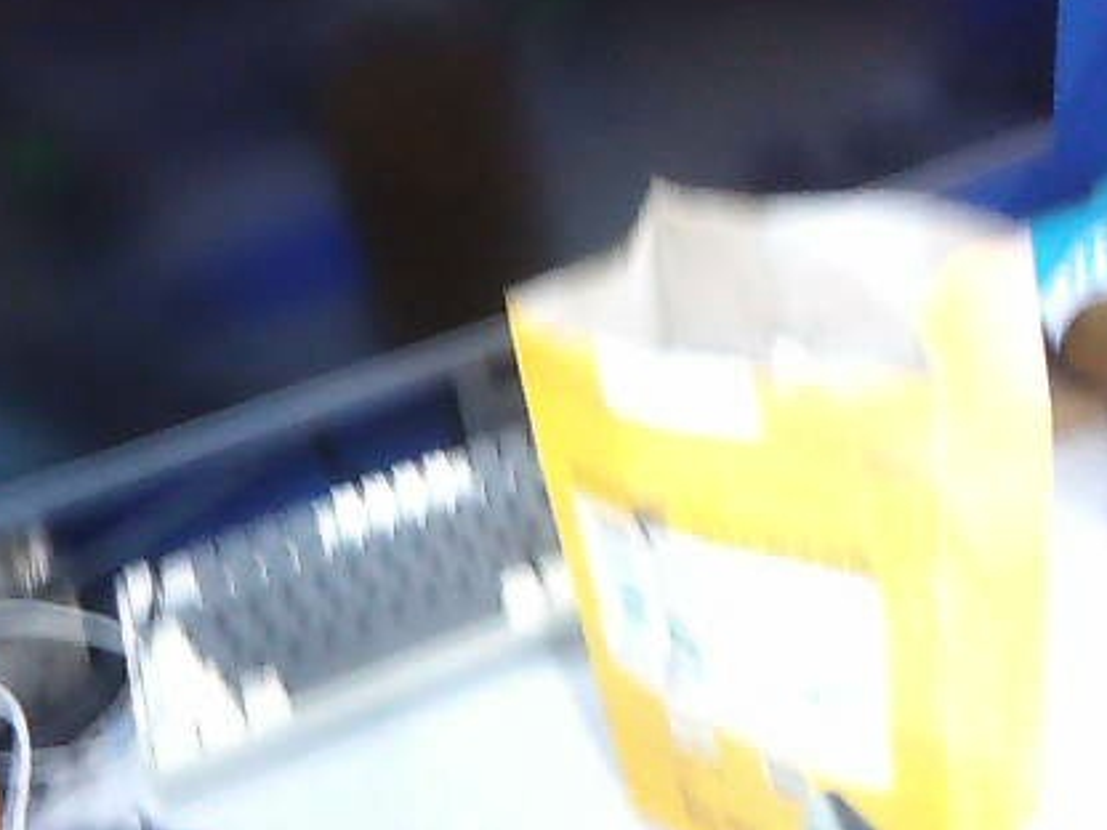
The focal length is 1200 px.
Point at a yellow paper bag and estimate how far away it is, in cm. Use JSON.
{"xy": [789, 400], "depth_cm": 35.0}
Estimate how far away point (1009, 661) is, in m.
0.420
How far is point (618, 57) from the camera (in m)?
0.556
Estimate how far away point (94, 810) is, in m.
0.617
